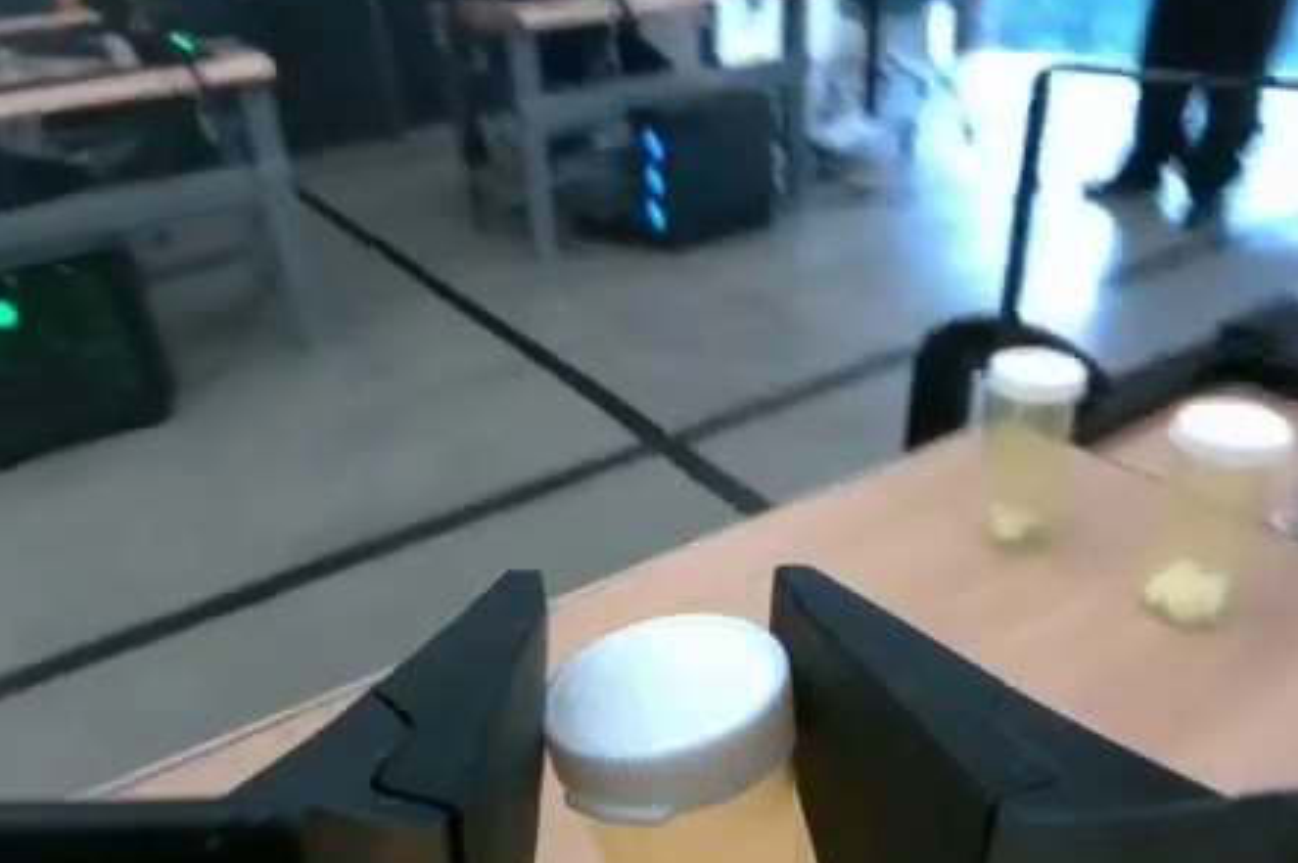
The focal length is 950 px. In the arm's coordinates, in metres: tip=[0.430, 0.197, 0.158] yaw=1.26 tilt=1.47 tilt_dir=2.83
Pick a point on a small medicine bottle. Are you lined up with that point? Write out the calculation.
Small medicine bottle: at (668, 744)
Going straight down, the gripper lands at: (654, 615)
Offset right in the image ≈ -0.001 m
Offset up in the image ≈ -0.022 m
Image right, in the arm's axes = (cos(yaw), sin(yaw)) = (cos(1.26), sin(1.26)) = (0.306, 0.952)
Image up, in the arm's axes = (-sin(yaw), cos(yaw)) = (-0.952, 0.306)
Move = offset right × image right + offset up × image up = -0.001 × (0.306, 0.952) + (-0.022) × (-0.952, 0.306) = (0.021, -0.008) m
New position = tip + move = (0.430, 0.197) + (0.021, -0.008) = (0.451, 0.189) m
Distance to move = √(0.021² + (-0.008)²) = 0.022 m
Lined up (within 0.02 m)? 0.022 ≥ 0.02, so no
